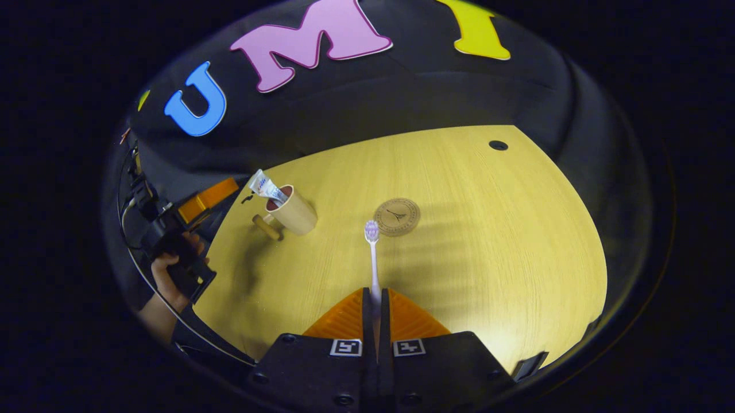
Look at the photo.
Comparing the spot at pixel <343, 335> with the spot at pixel <231, 208>, the nearer to the camera is the spot at pixel <343, 335>.
Of the spot at pixel <510, 280> and the spot at pixel <345, 196>, the one sitting further away is the spot at pixel <345, 196>.
The distance from the camera to the spot at pixel <300, 283> comes out to 322 mm.
From where the picture was taken, the spot at pixel <438, 95> is about 376 mm away.
The distance from the camera to the spot at pixel <330, 78> is 339 mm.
From the spot at pixel <300, 283> to the spot at pixel <345, 196> it is 247 mm.
The actual distance between the spot at pixel <231, 208> and the spot at pixel <510, 280> is close to 911 mm.
